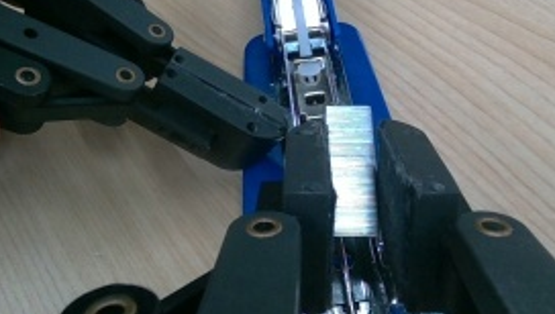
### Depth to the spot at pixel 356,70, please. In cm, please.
Roughly 16.5 centimeters.

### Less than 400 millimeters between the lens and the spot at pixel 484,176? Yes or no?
yes

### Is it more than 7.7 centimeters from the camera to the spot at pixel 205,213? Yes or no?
yes

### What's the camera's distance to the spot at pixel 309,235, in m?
Depth: 0.076 meters.

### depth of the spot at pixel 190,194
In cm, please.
16.1 centimeters.

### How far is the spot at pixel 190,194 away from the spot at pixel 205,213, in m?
My estimate is 0.009 meters.

